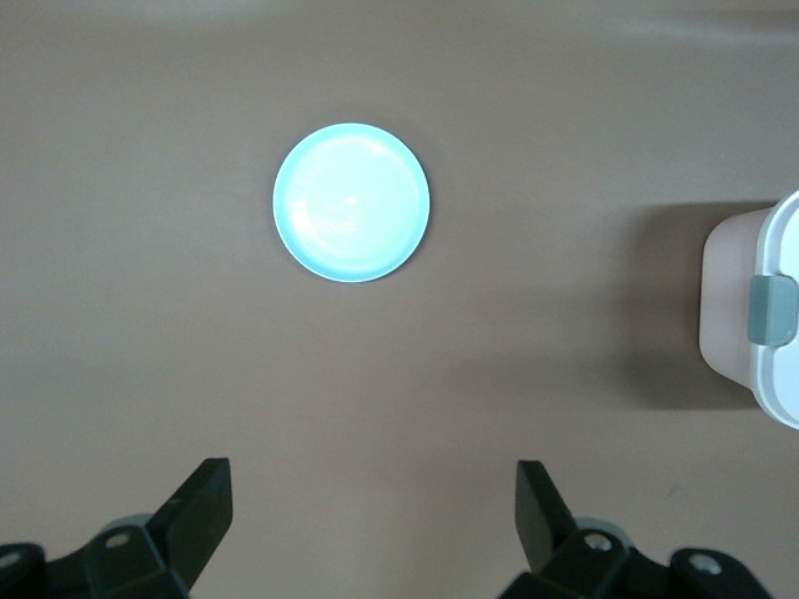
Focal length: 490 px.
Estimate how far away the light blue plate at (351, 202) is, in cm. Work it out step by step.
Physical size ≈ 18.6 cm
Edges: (351, 124), (351, 282)
Size in the image = 282 - 124 = 158 px
Depth = focal length · physical size / size in the image = 490 · 18.6 / 158 = 57.7 cm
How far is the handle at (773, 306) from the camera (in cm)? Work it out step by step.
Physical size ≈ 6.5 cm
Edges: (773, 276), (773, 346)
Size in the image = 346 - 276 = 70 px
Depth = focal length · physical size / size in the image = 490 · 6.5 / 70 = 45.5 cm
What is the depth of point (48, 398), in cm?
62.1
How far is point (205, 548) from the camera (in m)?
0.13
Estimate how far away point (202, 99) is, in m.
0.58
